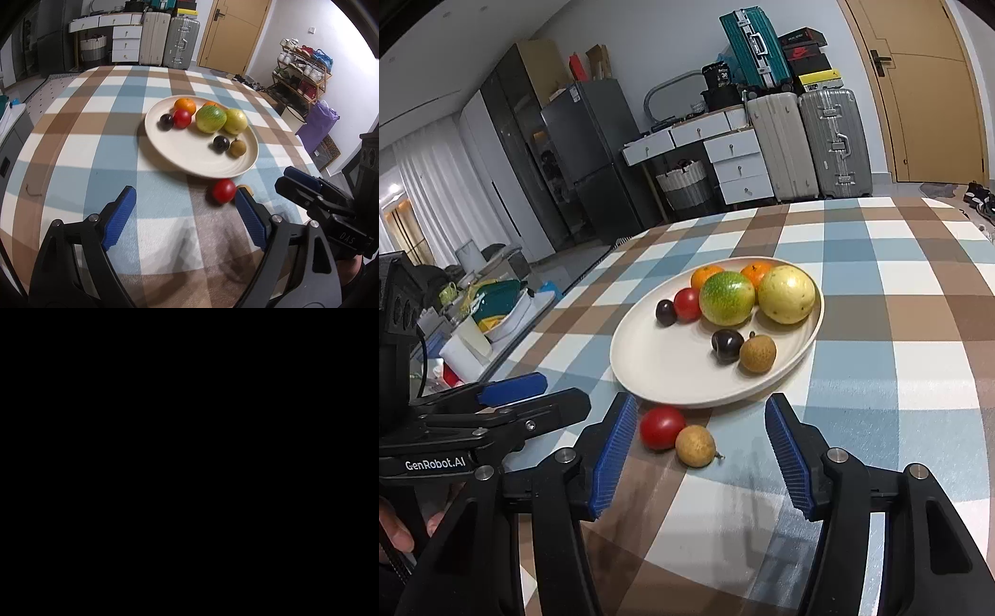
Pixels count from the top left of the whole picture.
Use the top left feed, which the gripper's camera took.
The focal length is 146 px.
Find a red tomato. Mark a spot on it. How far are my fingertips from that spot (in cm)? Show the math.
Where the fingertips would meet: at (185, 186), depth ≈ 13.1 cm
Red tomato: at (224, 190), depth ≈ 16.1 cm
Ahead = object depth - fingertip depth = 16.1 - 13.1 = 3.0 cm
Right of the fingertips ≈ 4.5 cm
Down from the fingertips ≈ 1.5 cm
Distance = sqrt(ahead^2 + right^2 + down^2) = sqrt(3.0^2 + 4.5^2 + 1.5^2) = 5.6 cm
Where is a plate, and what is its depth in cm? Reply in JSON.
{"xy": [189, 161], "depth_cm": 20.3}
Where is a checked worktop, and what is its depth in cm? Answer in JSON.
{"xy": [70, 147], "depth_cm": 16.9}
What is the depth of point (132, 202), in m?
0.108
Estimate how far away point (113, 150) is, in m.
0.187
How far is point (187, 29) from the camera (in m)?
1.270
